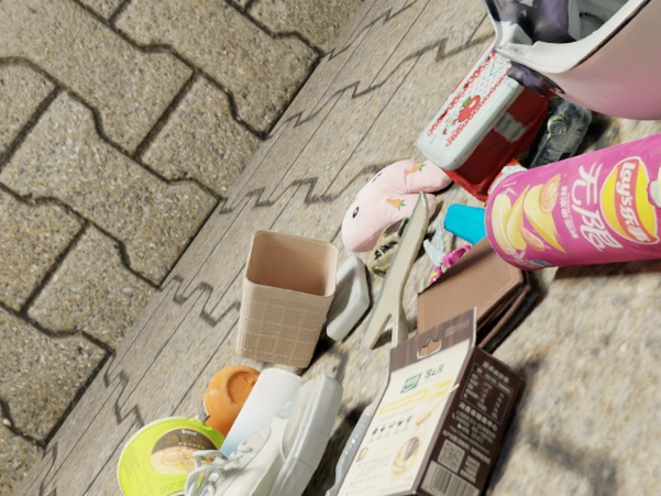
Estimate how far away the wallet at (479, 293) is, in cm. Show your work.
Endpoints: (489, 242), (419, 332)
Actual size: about 8.3 cm
Size in pixels = sqrt((489 - 419)^2 + (332 - 242)^2) = 114 px
Focal length: about 1010 px
Distance from the camera = focal length * actual size / size in pixels = 1010 * 8.3 / 114 = 73.5 cm
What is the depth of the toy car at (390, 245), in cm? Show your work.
Endpoints: (404, 220), (377, 276)
Actual size: about 6.1 cm
Size in pixels = sqrt((404 - 377)^2 + (276 - 220)^2) = 62 px
Distance from the camera = focal length * actual size / size in pixels = 1010 * 6.1 / 62 = 99.4 cm
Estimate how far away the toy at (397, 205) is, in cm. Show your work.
Endpoints: (341, 240), (449, 176)
Actual size: about 13.3 cm
Size in pixels = sqrt((449 - 341)^2 + (240 - 176)^2) = 126 px
Distance from the camera = focal length * actual size / size in pixels = 1010 * 13.3 / 126 = 106.6 cm
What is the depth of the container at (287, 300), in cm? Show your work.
Endpoints: (298, 236), (272, 365)
Actual size: about 13.6 cm
Size in pixels = sqrt((298 - 272)^2 + (365 - 236)^2) = 132 px
Distance from the camera = focal length * actual size / size in pixels = 1010 * 13.6 / 132 = 104.1 cm
